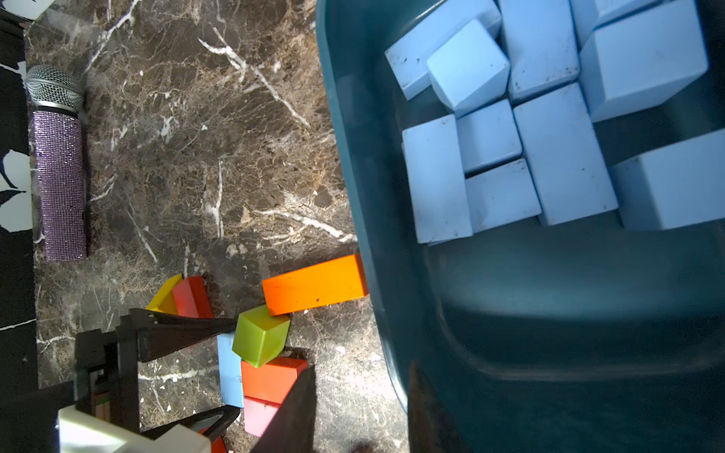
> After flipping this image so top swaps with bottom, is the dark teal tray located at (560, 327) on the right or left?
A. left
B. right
B. right
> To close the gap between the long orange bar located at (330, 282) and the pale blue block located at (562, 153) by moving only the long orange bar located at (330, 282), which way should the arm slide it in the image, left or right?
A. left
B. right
B. right
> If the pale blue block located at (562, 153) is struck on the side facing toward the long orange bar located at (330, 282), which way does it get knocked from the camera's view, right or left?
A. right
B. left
A. right
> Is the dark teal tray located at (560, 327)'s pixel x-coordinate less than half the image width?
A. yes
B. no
B. no
